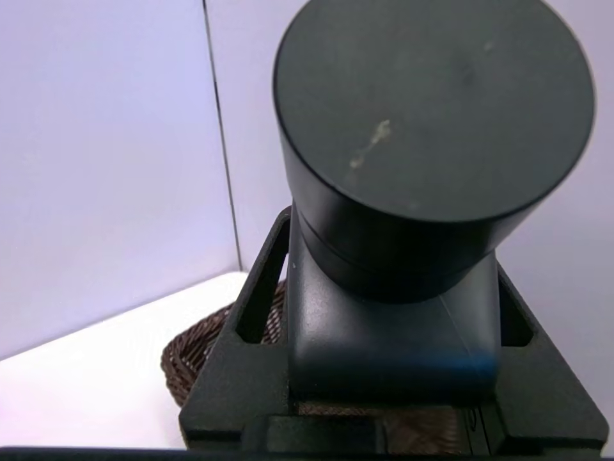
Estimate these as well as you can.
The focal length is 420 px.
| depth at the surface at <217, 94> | 0.60 metres |
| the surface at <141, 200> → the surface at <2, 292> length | 0.19 metres |
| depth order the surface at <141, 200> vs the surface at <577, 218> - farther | the surface at <141, 200> |
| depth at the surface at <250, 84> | 0.55 metres |
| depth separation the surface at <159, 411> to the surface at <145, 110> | 0.11 metres |
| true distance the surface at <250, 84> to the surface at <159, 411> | 0.40 metres |
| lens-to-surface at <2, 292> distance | 0.50 metres |
